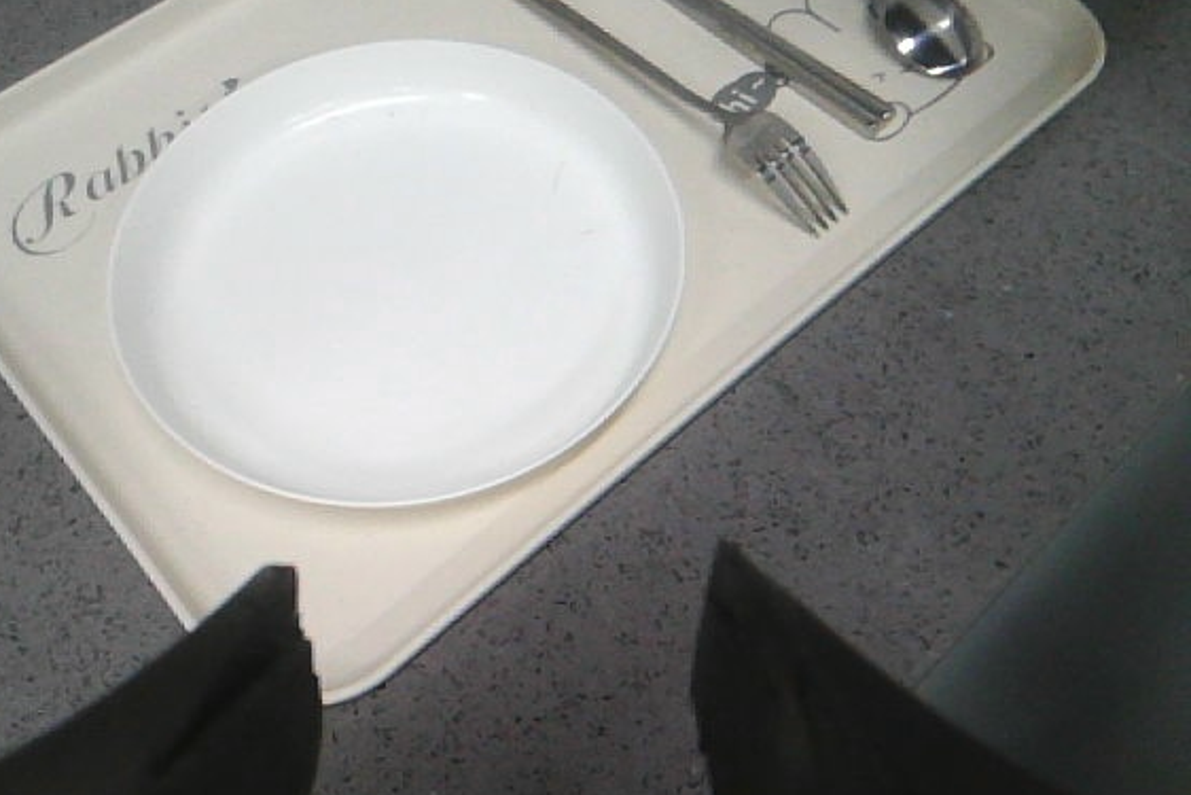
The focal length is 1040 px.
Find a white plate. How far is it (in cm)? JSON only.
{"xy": [397, 270], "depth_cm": 35.1}
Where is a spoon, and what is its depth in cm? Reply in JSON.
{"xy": [929, 30], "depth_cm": 38.5}
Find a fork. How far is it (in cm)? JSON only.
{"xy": [763, 143], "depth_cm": 35.2}
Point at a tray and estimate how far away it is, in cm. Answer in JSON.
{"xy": [7, 200], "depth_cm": 37.7}
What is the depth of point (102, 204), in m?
0.37
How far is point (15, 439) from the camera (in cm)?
32.9
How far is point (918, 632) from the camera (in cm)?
28.5
